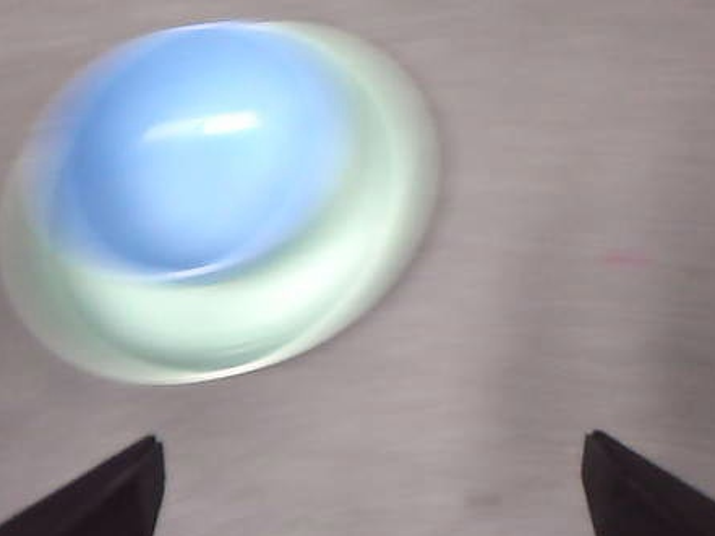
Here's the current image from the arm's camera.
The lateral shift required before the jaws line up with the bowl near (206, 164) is 9.1 cm to the left.
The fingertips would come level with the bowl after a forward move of 29.1 cm.
